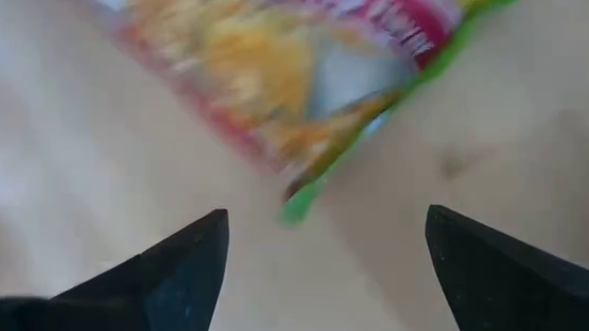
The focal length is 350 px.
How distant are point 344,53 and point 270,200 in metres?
0.069

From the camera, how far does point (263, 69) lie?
14.8 centimetres

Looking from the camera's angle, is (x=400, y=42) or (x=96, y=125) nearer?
(x=400, y=42)

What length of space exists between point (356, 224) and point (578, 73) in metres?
0.098

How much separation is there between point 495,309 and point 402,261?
6.8cm

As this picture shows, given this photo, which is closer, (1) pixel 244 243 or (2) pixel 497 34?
(2) pixel 497 34

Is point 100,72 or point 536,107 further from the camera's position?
point 100,72

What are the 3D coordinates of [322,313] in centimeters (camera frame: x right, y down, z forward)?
(1.2, 6.5, 15.3)

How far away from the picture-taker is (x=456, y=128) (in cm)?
13.3

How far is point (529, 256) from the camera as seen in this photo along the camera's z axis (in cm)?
6.7

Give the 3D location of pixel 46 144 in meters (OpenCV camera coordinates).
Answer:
(-0.131, -0.011, 0.181)

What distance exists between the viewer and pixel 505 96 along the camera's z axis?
5.05 inches

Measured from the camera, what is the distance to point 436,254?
0.099 meters

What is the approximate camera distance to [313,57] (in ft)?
0.467

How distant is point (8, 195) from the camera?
0.190 metres

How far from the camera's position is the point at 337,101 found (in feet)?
0.465

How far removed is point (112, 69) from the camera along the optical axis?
0.168 metres

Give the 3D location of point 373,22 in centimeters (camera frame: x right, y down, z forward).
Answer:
(3.1, -5.6, 13.5)

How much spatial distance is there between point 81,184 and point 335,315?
0.466 ft

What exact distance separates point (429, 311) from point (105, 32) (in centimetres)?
19.5

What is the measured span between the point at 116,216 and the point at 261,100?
3.77 inches
